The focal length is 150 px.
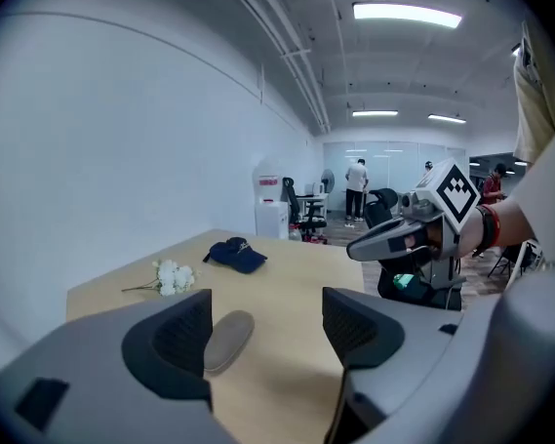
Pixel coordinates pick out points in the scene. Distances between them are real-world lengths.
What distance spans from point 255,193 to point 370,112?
4.413 metres

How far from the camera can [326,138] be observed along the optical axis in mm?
4981

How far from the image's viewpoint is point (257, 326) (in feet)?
1.120

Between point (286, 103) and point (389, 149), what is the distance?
13.003ft

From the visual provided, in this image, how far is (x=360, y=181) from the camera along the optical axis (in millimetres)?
3693

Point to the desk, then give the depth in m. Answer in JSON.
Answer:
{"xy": [289, 278], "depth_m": 0.540}

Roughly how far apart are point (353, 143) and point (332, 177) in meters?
1.430

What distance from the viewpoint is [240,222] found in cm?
150.8

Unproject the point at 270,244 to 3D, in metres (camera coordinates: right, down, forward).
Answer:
(-0.039, 0.130, 0.850)

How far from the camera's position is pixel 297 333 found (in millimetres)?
317

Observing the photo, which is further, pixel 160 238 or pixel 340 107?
pixel 340 107

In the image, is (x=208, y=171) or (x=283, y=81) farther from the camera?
(x=283, y=81)

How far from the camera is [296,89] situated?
9.485 ft

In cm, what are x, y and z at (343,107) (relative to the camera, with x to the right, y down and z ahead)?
(242.7, -407.6, 430.6)

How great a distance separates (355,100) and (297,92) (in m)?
2.291

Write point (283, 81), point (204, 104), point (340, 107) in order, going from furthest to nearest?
1. point (340, 107)
2. point (283, 81)
3. point (204, 104)

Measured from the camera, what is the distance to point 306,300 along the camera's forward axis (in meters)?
0.427

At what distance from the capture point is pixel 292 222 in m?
2.557
